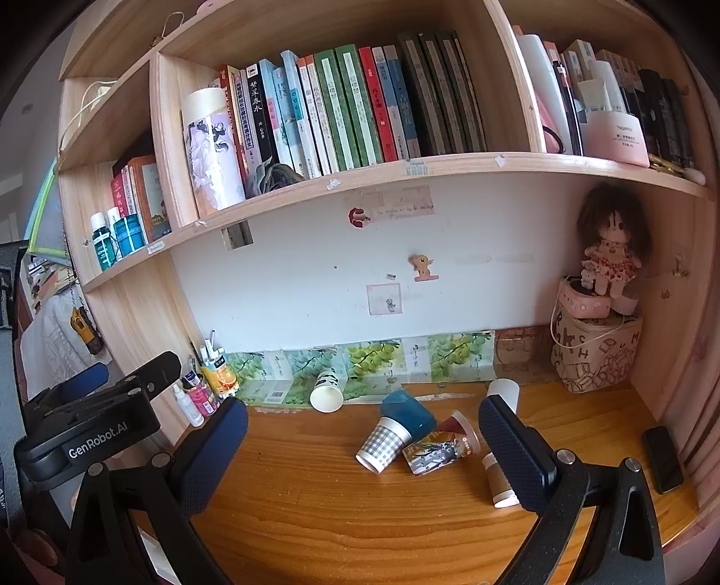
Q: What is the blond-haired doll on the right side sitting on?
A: The doll's hair is dark, not blond; it sits on a pink object atop a patterned box.
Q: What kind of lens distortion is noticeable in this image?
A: The image has a wide-angle, fisheye look that makes straight edges appear curved.
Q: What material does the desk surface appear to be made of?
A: It appears to be made of wood.
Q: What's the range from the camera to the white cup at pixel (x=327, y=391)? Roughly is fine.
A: 60 cm.
